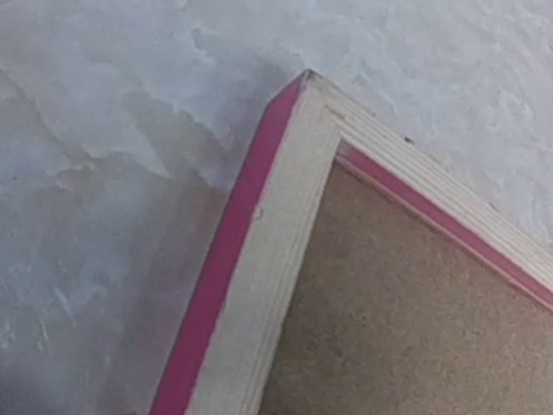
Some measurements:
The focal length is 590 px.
What depth does the camera see the spot at (434, 170) at?
[1] 163 millimetres
[2] 350 millimetres
[1]

Guess how far the spot at (508, 278) is from the lens.
[1] 83 millimetres
[2] 364 millimetres
[3] 174 millimetres
[3]

For this image, is the spot at (532, 105) less than 100 millimetres away from the camera?
[1] Yes
[2] No
[2]

The spot at (299, 98) or the spot at (42, 133): which one is farther away from the camera?
[1] the spot at (299, 98)
[2] the spot at (42, 133)
[1]

Find out if the spot at (465, 332) is farther than 310 millimetres from the camera
[1] Yes
[2] No
[2]

For this image, determine the depth of the spot at (464, 200).
[1] 167 millimetres
[2] 353 millimetres
[1]

